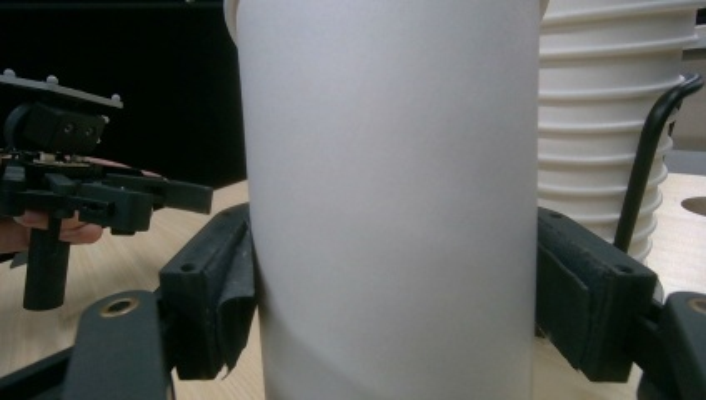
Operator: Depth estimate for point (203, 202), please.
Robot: Point (203, 202) sits about 300 mm away.
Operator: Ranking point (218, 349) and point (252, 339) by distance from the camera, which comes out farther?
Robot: It would be point (252, 339).
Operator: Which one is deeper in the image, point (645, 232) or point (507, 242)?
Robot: Point (645, 232) is more distant.
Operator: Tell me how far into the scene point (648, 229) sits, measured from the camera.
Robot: It's about 182 mm away.
